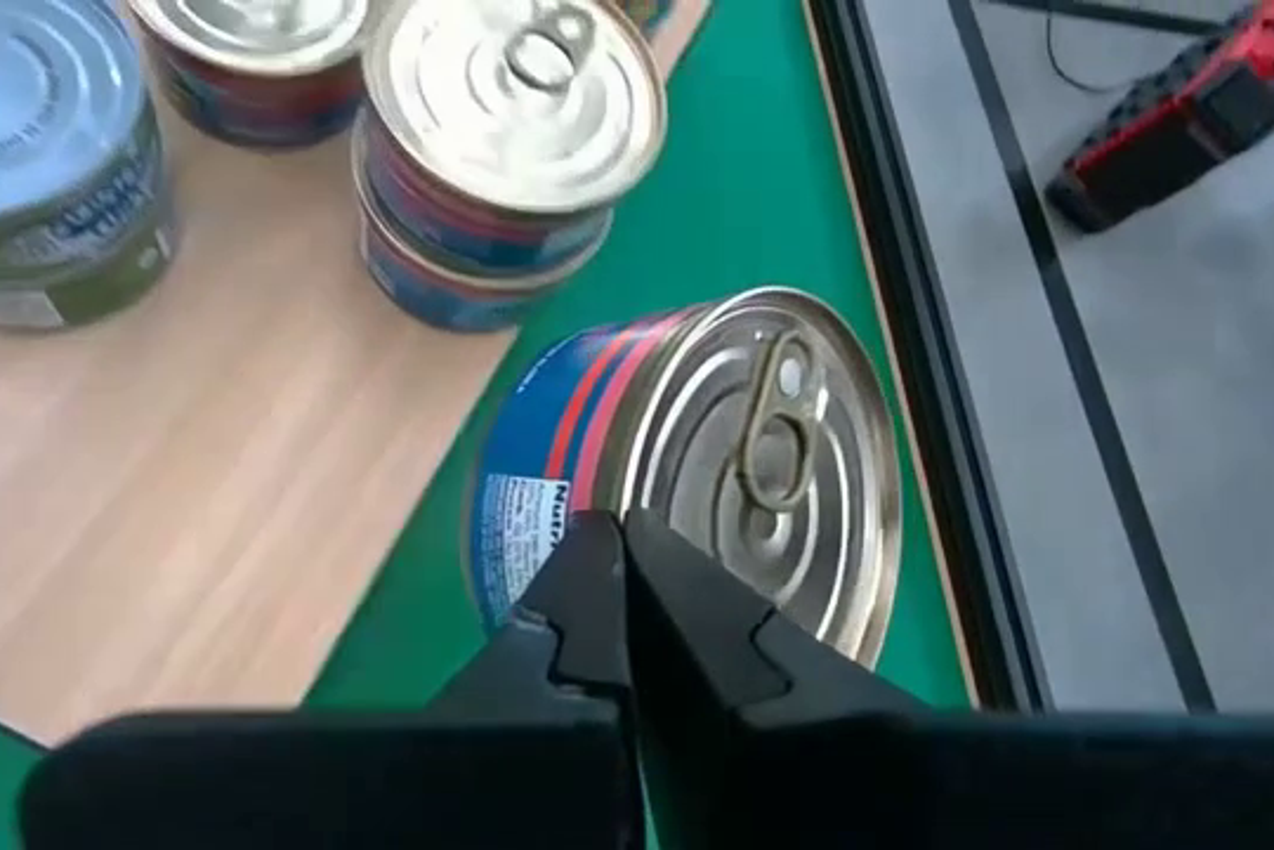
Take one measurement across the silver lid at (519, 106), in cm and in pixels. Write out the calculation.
Physical size ~ 8.3 cm
Opposite edges: (376, 106), (664, 106)
Size in the image = 664 - 376 = 288 px
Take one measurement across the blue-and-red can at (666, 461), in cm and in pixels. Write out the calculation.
Physical size ~ 8.3 cm
Opposite edges: (484, 444), (898, 483)
Size in the image = sqrt((898 - 484)**2 + (483 - 444)**2) = 416 px
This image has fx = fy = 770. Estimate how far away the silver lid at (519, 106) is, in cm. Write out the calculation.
Depth = focal length * physical size / size in the image = 770 * 8.3 / 288 = 22.2 cm
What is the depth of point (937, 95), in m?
1.745
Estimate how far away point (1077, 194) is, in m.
1.682
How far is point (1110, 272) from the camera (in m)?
1.669
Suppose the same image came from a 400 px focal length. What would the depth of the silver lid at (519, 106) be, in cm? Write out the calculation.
Depth = focal length * physical size / size in the image = 400 * 8.3 / 288 = 11.5 cm
